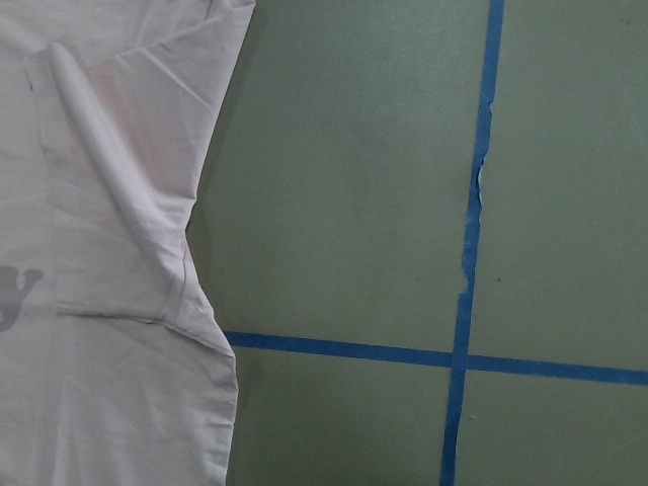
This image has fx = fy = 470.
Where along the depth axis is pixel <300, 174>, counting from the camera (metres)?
0.318m
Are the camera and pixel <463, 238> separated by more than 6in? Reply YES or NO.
YES
